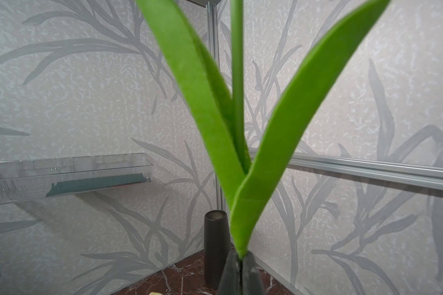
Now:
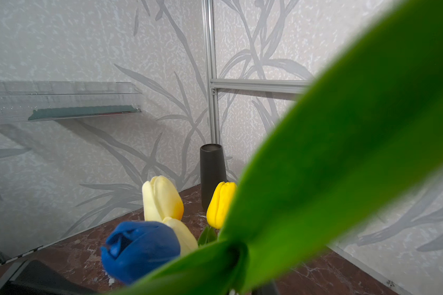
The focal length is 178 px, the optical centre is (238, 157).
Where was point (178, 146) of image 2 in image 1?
[183, 209]
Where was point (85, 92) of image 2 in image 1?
[102, 164]
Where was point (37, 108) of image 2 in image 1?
[56, 182]
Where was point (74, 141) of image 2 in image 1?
[84, 209]
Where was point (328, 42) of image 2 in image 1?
[321, 122]
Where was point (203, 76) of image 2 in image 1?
hidden
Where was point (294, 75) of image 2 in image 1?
hidden
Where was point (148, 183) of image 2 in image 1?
out of view
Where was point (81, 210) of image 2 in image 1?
[77, 284]
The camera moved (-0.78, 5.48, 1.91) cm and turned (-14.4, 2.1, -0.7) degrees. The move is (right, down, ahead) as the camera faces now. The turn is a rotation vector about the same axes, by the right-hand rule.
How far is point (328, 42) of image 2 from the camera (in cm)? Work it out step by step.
Same point in image 1: (321, 122)
Lens distortion: small, but non-square pixels can throw off triangulation
Estimated depth: about 40.9 cm
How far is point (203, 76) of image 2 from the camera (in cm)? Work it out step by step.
Same point in image 1: hidden, so can't triangulate
Estimated depth: about 74.6 cm
